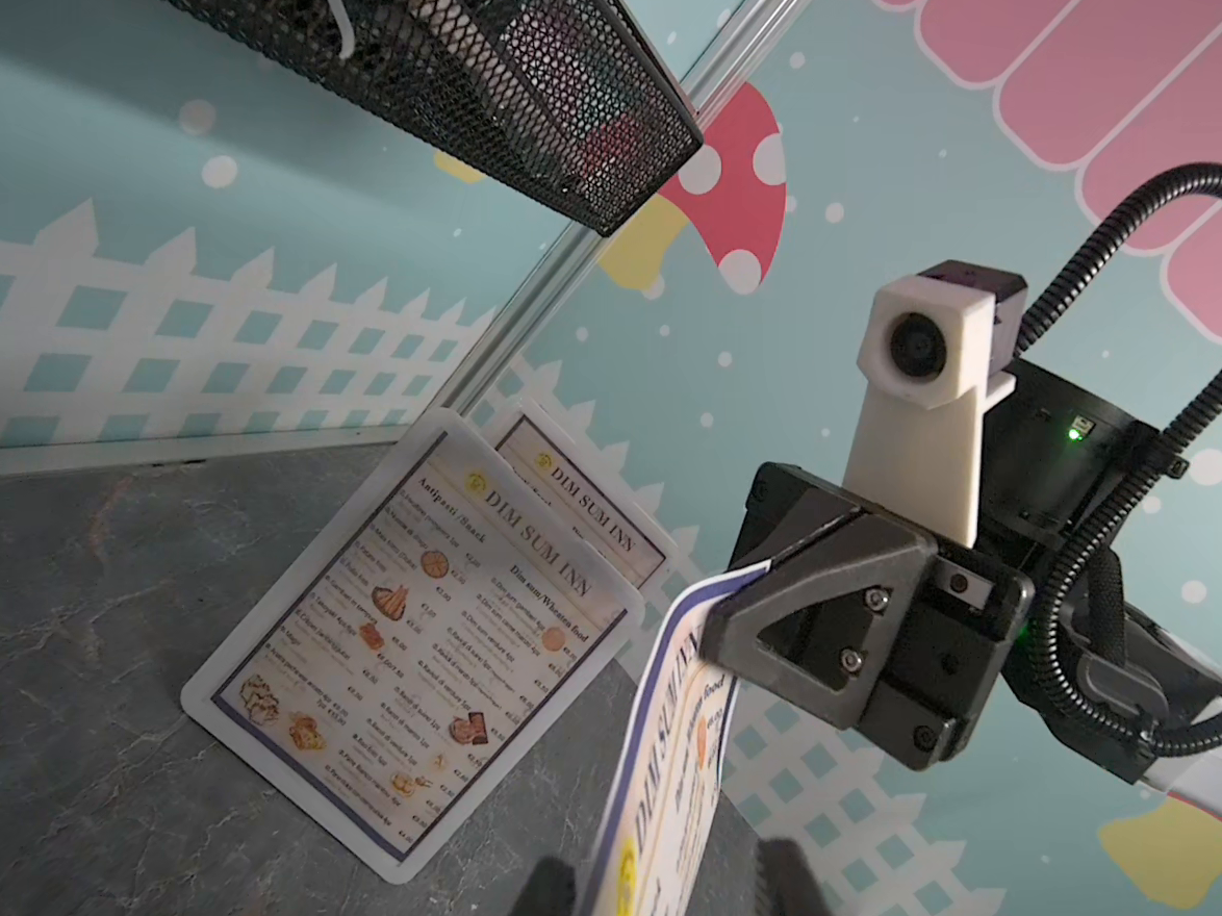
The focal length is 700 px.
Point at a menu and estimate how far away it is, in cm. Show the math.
Position in the image: (393, 684)
Edges: (290, 794), (544, 504)
Apparent span = √((544 - 290)² + (794 - 504)²) = 386 px
Actual span ≈ 21.9 cm
Depth = focal length · actual span / apparent span = 700 · 21.9 / 386 = 39.7 cm
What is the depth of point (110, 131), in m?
0.361
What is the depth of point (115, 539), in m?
0.437
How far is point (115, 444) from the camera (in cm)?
50.4
